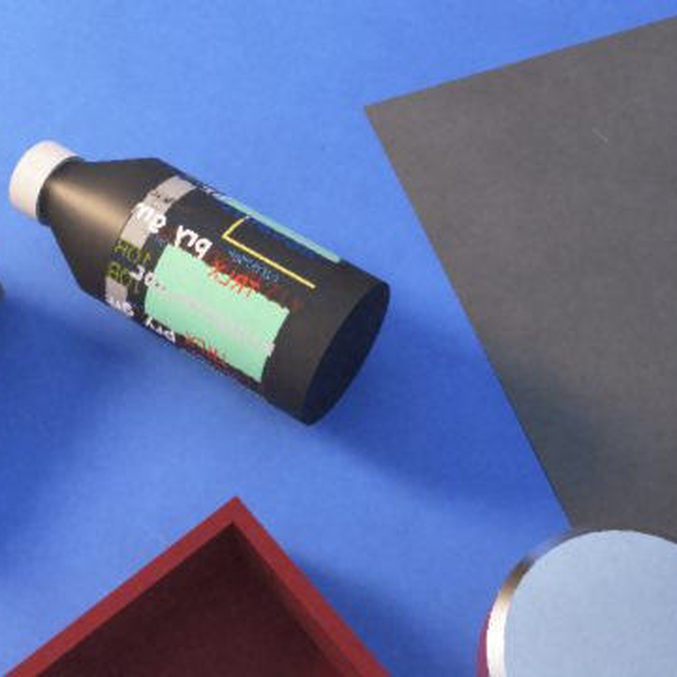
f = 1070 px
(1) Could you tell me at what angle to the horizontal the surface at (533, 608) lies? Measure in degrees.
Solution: 0°
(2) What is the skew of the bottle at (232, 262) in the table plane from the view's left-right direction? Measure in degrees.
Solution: 33°
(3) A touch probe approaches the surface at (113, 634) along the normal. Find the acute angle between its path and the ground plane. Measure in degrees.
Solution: 0°
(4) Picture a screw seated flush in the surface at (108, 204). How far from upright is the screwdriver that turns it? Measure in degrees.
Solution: 16°
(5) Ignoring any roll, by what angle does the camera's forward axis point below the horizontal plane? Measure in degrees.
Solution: 61°
